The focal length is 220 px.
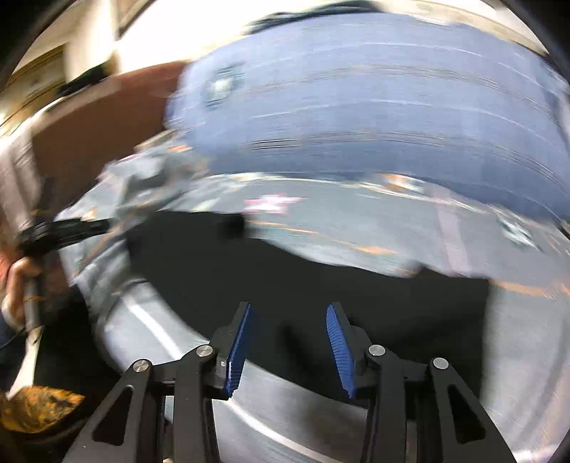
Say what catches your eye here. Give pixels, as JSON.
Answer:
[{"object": "brown headboard", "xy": [107, 118]}]

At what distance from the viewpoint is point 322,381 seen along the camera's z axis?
13.3 centimetres

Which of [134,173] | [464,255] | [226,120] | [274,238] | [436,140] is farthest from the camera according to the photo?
[226,120]

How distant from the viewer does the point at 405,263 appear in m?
0.196

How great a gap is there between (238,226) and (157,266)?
0.134m

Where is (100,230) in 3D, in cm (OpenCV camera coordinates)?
(-28.2, -3.3, 24.5)

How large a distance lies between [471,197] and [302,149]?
1.278 ft

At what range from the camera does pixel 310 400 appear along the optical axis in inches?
4.97

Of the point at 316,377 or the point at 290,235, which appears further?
the point at 290,235

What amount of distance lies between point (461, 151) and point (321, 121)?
30.4 cm

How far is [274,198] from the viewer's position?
0.379m

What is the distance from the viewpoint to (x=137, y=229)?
0.364 m

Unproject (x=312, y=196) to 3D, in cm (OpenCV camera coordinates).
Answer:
(4.4, -9.2, 35.7)

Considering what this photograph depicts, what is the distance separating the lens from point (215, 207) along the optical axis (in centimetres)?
40.5

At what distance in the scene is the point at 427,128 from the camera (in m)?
0.311

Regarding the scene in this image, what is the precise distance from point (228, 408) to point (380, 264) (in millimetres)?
186

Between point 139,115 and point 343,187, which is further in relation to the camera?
point 139,115

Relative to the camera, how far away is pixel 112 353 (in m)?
0.201
